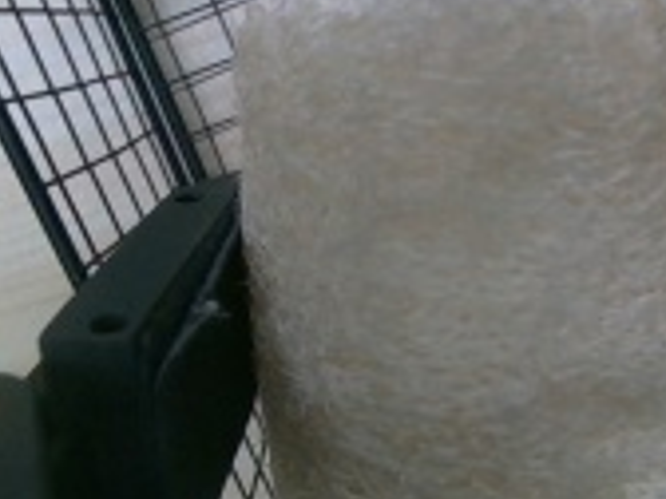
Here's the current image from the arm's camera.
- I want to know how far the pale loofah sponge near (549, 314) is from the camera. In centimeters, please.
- Along the camera's viewing axis, the pale loofah sponge near (549, 314) is 7.0cm out.
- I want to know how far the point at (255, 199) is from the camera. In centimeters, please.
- Along the camera's viewing axis, the point at (255, 199) is 8.1cm out.
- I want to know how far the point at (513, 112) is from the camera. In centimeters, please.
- Along the camera's viewing axis, the point at (513, 112) is 6.7cm out.
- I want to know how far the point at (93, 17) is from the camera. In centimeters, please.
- Along the camera's viewing axis, the point at (93, 17) is 19.8cm out.
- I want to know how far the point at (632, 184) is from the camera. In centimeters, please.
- Along the camera's viewing axis, the point at (632, 184) is 6.8cm out.
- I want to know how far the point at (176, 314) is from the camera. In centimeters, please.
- Along the camera's viewing axis, the point at (176, 314) is 7.6cm out.
